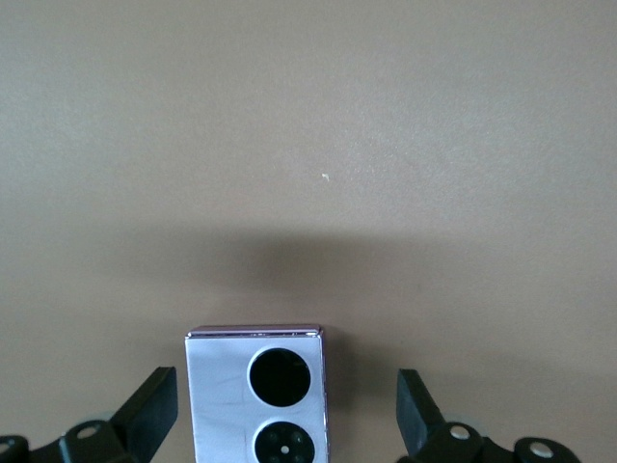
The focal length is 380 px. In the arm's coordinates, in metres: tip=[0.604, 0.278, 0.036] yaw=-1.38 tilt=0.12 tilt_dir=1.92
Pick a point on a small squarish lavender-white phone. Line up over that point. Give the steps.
Small squarish lavender-white phone: at (255, 376)
Going straight down, the gripper lands at: (297, 351)
Error right in the picture ~ -0.022 m
Error up in the picture ~ -0.014 m
Picture right, in the arm's axes = (cos(yaw), sin(yaw)) = (cos(-1.38), sin(-1.38)) = (0.190, -0.982)
Picture up, in the arm's axes = (-sin(yaw), cos(yaw)) = (0.982, 0.190)
Move = error right * picture right + error up * picture up = -0.022 * (0.190, -0.982) + (-0.014) * (0.982, 0.190) = (-0.018, 0.019) m
Goal = tip + move = (0.604, 0.278) + (-0.018, 0.019) = (0.586, 0.297) m
Length of the move = sqrt((-0.018)**2 + 0.019**2) = 0.026 m
Lined up already (within 0.02 m)? 0.026 >= 0.02, so no
